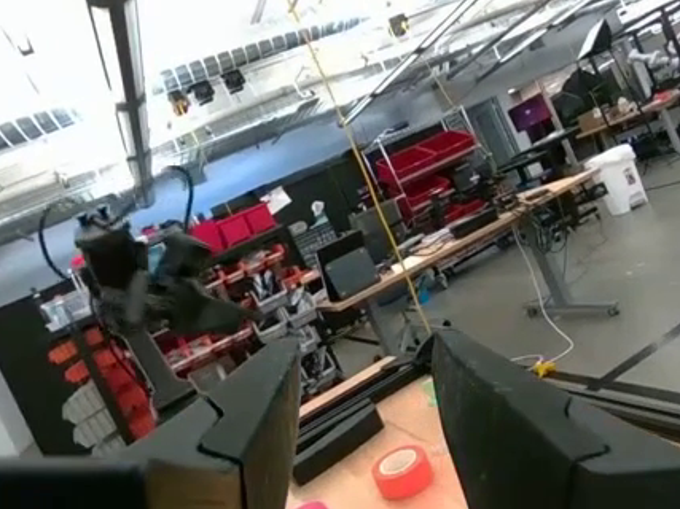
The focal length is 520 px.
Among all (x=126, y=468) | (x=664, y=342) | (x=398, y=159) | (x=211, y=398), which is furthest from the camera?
(x=398, y=159)

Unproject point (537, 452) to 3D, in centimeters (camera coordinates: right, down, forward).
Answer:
(2.5, 2.5, 6.6)

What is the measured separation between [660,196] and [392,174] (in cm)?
260.8

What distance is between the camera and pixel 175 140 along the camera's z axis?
444.9 centimetres

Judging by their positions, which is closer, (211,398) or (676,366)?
(211,398)

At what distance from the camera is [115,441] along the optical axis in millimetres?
2616

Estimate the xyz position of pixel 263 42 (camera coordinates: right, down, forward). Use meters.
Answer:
(-0.594, -1.641, 3.987)

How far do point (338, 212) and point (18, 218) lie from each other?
2.731 metres

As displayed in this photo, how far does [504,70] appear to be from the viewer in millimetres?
5239

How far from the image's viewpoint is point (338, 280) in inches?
98.23

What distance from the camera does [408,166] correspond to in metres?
4.704

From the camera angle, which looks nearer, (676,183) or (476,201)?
(476,201)

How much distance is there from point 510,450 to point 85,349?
2.959 m

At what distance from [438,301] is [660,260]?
6.240 feet

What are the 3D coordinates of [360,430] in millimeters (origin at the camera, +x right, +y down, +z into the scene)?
(27, 237, 692)

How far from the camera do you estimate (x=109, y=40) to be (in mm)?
2730

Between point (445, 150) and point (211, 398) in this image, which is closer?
point (211, 398)

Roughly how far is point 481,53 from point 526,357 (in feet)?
11.231

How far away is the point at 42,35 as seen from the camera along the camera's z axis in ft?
10.355

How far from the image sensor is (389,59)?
4.932 metres

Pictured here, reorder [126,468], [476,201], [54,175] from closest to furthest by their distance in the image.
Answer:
1. [126,468]
2. [476,201]
3. [54,175]

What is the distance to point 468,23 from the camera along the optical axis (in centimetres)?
504.5

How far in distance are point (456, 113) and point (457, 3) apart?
996mm
